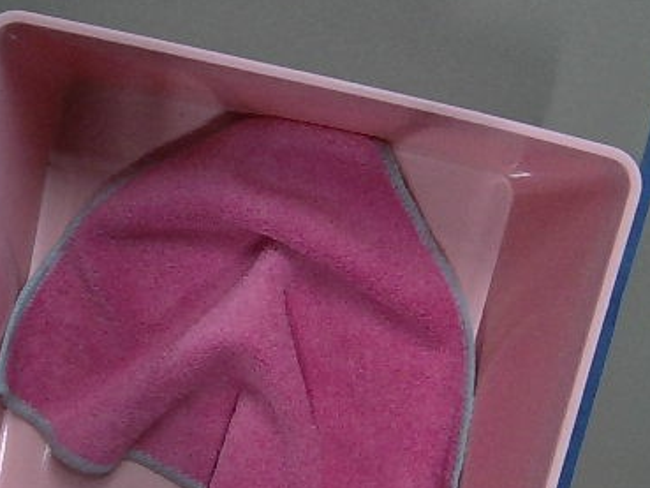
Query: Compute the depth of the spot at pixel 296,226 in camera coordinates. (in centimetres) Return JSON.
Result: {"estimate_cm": 37.6}
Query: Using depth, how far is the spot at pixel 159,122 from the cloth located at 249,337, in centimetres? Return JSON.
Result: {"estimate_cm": 11.3}
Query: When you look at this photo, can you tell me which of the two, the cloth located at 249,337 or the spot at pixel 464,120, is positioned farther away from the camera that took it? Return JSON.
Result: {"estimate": "cloth located at 249,337"}
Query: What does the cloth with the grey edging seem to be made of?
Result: It seems to be made of a soft, fuzzy fabric, possibly microfiber.
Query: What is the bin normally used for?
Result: It is normally used for holding or storing things.
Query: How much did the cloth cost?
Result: I can't tell what the cloth cost from the photo.
